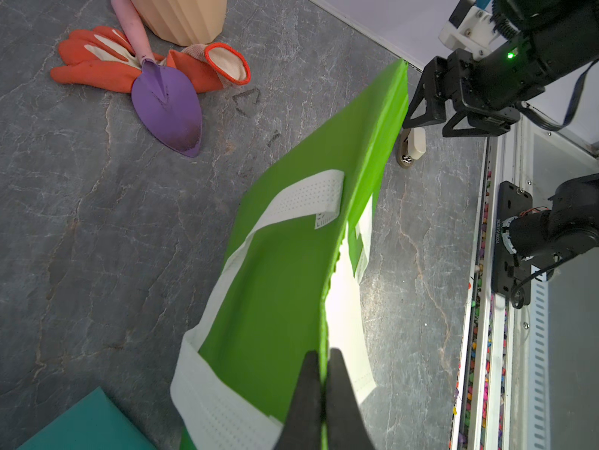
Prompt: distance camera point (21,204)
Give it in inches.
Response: roughly 10.8 inches

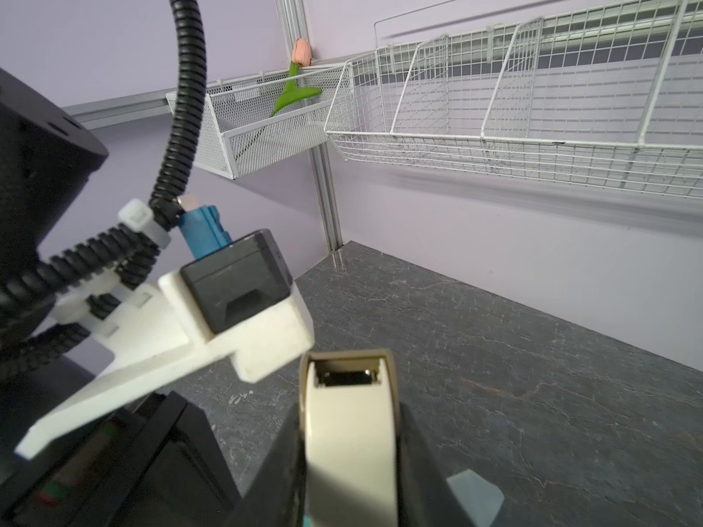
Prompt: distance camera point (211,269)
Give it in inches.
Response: roughly 3.9 inches

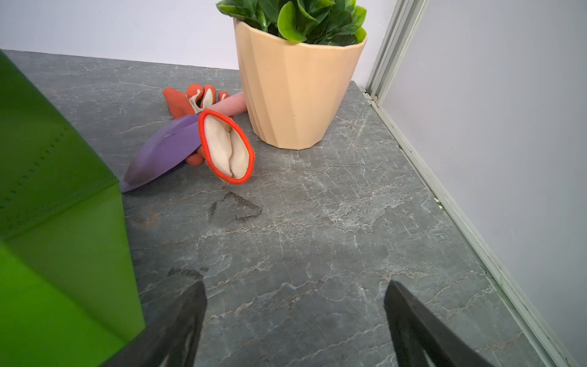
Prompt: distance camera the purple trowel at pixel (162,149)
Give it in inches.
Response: roughly 7.9 inches

